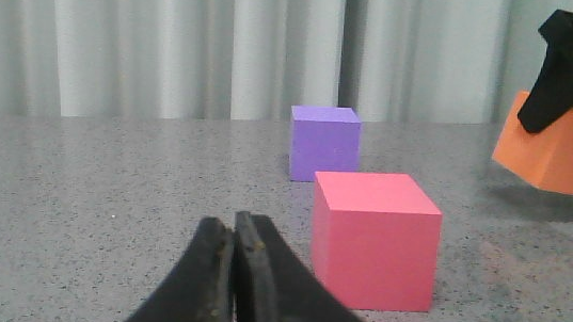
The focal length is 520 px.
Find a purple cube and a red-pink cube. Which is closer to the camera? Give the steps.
Purple cube: pixel (324, 131), depth ≈ 47.8 cm
Red-pink cube: pixel (375, 220), depth ≈ 28.4 cm
Compare the depths: 28.4 < 47.8
Closer to the camera: red-pink cube
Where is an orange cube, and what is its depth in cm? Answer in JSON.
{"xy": [538, 158], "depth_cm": 40.7}
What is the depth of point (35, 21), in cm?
71.4
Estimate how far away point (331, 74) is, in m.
0.71
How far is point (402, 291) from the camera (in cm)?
29.5
